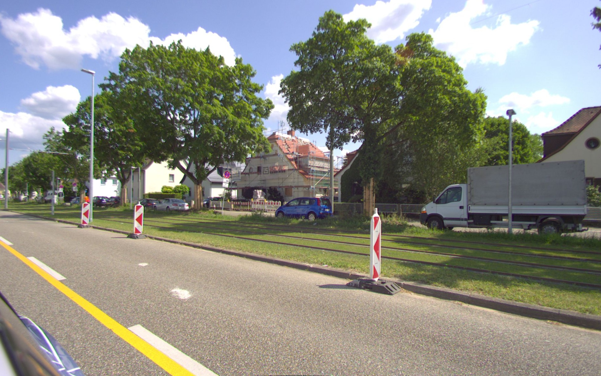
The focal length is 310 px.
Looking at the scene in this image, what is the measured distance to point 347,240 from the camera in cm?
1106

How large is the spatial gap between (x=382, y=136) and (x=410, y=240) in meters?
7.29

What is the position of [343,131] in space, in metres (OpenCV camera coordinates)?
(3.34, -3.77, 21.76)

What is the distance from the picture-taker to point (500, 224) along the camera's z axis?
12848mm

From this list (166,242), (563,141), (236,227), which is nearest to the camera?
(166,242)

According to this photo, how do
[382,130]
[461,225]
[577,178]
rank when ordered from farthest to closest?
[382,130] > [461,225] > [577,178]

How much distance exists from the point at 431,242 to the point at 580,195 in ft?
18.4

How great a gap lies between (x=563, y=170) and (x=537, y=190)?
3.34ft

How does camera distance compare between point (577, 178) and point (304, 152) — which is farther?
point (304, 152)

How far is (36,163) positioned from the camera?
6422 cm

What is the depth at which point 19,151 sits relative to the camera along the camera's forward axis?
41.1 m

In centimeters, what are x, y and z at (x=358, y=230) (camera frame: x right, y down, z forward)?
(283, 192, 1418)

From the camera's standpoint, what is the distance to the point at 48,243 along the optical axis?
988 centimetres

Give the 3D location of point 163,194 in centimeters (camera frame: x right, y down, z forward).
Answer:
(-2140, 122, 5067)

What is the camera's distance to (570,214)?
1111cm

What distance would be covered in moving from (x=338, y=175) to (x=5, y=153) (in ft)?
139

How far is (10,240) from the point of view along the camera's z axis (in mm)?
10410

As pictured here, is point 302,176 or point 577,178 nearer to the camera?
point 577,178

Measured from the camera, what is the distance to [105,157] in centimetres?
3811

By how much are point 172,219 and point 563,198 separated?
73.1ft

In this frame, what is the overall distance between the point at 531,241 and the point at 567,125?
19519 mm

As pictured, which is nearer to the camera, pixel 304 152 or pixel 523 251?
pixel 523 251

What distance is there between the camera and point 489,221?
501 inches
